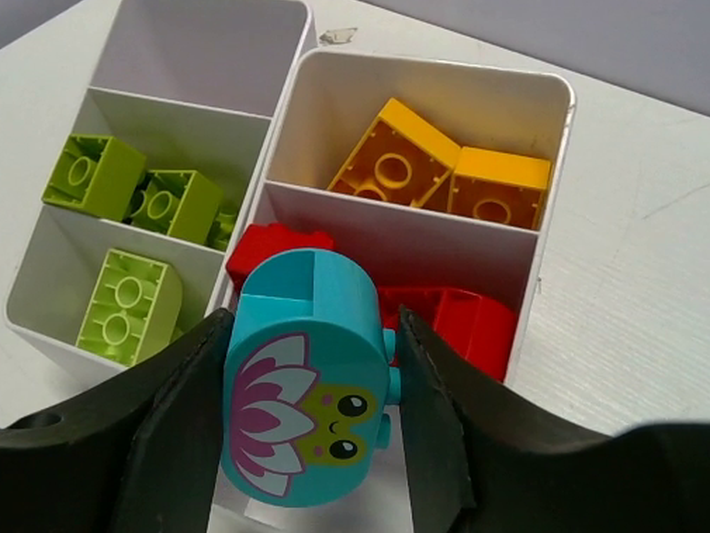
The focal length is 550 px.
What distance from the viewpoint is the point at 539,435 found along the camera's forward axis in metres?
0.071

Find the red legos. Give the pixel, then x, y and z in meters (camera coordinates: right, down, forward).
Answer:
(468, 326), at (0.035, 0.019, 0.171)

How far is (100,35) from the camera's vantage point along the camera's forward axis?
0.481 meters

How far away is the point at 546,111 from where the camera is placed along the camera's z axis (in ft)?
0.603

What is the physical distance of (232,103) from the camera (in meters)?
0.276

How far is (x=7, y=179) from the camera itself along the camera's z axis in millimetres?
380

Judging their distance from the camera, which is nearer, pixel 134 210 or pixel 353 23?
pixel 134 210

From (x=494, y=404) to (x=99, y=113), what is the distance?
22.8 cm

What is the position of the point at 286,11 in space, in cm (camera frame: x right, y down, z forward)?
(-2.8, -10.4, 22.4)

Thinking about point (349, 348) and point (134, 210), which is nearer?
point (349, 348)

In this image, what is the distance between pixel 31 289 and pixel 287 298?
6.33 inches

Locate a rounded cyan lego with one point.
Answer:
(305, 390)

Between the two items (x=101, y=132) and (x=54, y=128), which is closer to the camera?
(x=101, y=132)

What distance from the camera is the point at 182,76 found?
0.272m

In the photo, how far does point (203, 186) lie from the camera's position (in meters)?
0.226

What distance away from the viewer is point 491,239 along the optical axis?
0.566 ft

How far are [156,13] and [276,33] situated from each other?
0.061 m

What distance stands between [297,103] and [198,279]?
8.2 cm

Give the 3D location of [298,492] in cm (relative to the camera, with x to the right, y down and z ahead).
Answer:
(-1.4, 5.7, 13.8)
